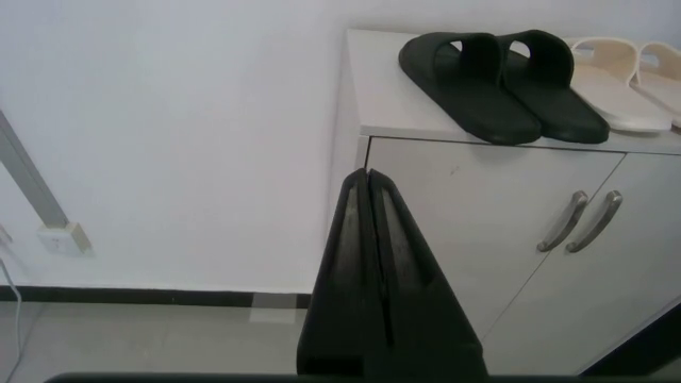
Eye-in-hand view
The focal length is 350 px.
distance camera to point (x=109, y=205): 0.726 metres
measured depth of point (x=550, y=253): 0.440 metres
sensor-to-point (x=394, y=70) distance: 0.397 metres
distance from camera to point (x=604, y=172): 0.355 metres
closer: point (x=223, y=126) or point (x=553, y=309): point (x=553, y=309)
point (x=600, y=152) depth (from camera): 0.337 metres
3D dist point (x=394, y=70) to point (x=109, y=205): 0.660 metres
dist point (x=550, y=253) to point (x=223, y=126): 0.548 metres
